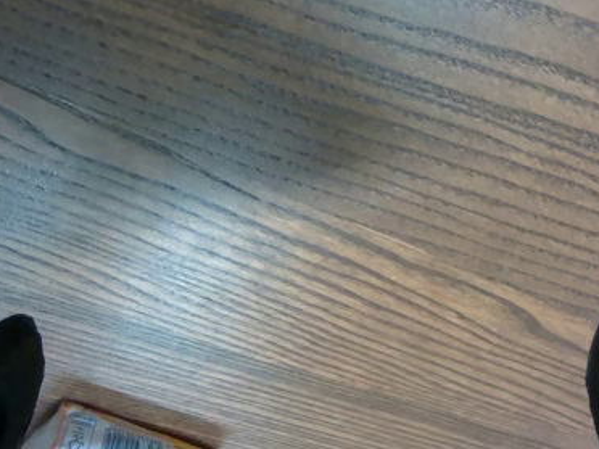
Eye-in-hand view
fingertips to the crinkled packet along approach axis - 0.067 m.
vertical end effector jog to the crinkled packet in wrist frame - 0.113 m down.
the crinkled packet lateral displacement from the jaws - 0.088 m left.
